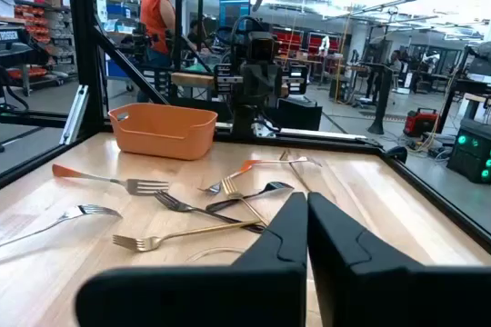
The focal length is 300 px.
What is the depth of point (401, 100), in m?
5.31
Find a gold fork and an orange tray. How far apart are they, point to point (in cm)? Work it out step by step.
Gold fork: pixel (232, 192), depth ≈ 49.9 cm
Orange tray: pixel (148, 118), depth ≈ 70.5 cm
Difference across the image ≈ 28.0 cm
Depth difference = 70.5 - 49.9 = 20.6 cm
Total distance = sqrt(difference across the image^2 + depth difference^2) = sqrt(28.0^2 + 20.6^2) = 34.8 cm
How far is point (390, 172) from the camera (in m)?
0.69
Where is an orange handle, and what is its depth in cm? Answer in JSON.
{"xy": [62, 172], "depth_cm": 48.1}
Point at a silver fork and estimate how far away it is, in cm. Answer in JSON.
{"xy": [88, 209], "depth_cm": 36.6}
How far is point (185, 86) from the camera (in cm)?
202.6
